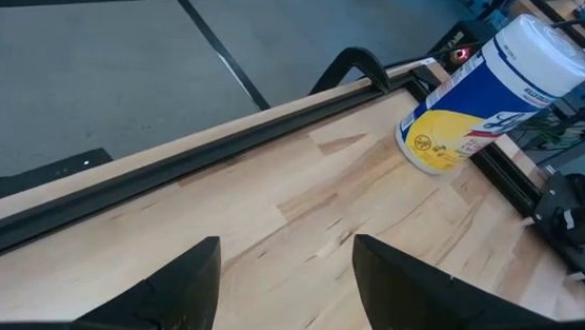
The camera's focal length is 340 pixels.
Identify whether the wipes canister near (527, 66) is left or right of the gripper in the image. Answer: right
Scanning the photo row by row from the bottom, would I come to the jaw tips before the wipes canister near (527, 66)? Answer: yes
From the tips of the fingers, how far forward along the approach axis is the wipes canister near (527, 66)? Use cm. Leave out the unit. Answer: 30.7
